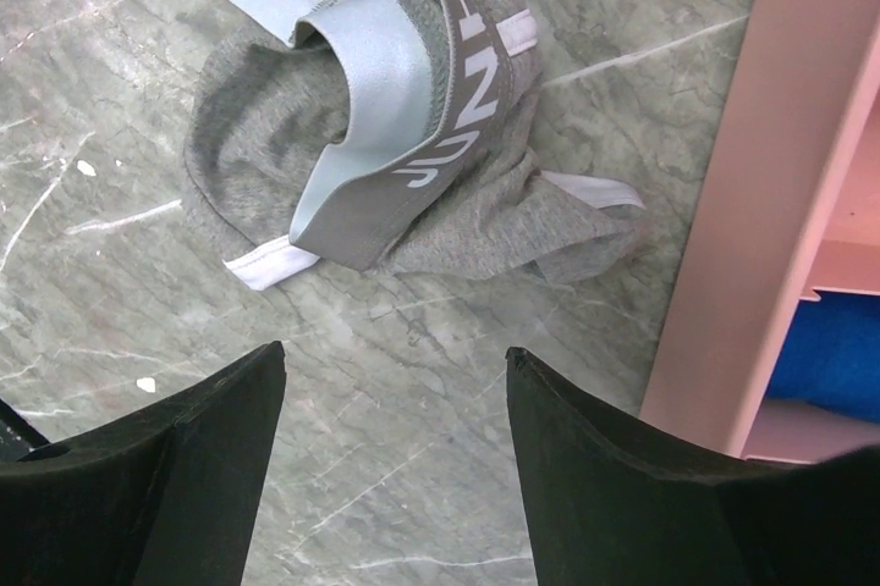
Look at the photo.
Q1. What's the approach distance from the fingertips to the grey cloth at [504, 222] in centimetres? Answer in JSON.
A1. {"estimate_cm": 4.5}

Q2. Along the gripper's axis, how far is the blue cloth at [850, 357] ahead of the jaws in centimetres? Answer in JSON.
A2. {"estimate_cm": 1.5}

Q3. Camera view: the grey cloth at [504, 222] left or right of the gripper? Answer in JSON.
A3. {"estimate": "right"}

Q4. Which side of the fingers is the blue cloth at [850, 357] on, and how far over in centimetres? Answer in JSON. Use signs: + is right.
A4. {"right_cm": 15.2}

